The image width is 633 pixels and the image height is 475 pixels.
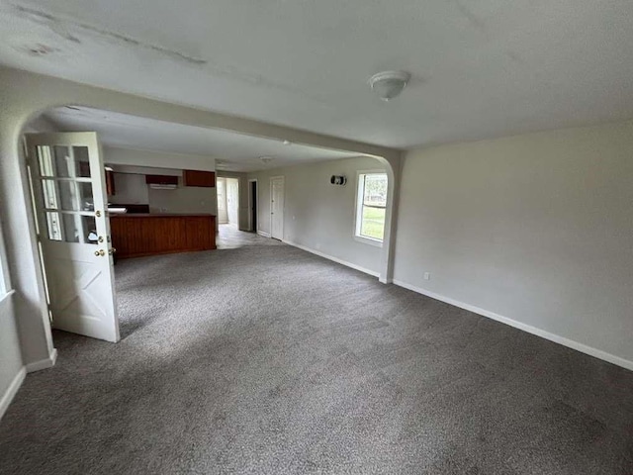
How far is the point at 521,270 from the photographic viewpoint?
3.11 m

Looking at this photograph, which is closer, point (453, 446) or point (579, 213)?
point (453, 446)

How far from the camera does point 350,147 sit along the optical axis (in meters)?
3.70

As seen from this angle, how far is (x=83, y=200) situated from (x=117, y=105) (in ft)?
3.08

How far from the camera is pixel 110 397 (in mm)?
1910

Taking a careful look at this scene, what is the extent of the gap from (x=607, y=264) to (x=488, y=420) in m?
2.06

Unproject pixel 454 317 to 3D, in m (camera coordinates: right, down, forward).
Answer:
(1.81, 1.04, 3.41)

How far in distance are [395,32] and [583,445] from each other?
271 centimetres

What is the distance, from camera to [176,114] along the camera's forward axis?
2.39 m

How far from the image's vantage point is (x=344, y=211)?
5.68m

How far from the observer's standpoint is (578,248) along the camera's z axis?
270 centimetres

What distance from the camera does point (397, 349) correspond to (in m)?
2.64

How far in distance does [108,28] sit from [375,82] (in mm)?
1480

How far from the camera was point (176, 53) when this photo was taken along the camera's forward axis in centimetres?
152

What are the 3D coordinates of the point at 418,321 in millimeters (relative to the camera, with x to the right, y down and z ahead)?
(1284, 1049, 3262)

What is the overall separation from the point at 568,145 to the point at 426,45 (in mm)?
2451

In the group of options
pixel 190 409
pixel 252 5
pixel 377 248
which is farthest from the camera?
pixel 377 248

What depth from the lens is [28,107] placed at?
185 centimetres

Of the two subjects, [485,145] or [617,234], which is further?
[485,145]

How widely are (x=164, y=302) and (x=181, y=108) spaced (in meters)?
2.49

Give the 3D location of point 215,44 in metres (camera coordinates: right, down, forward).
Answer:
(-0.55, -1.05, 1.41)

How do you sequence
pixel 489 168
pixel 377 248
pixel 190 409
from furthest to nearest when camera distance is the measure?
1. pixel 377 248
2. pixel 489 168
3. pixel 190 409

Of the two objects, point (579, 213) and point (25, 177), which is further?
point (579, 213)
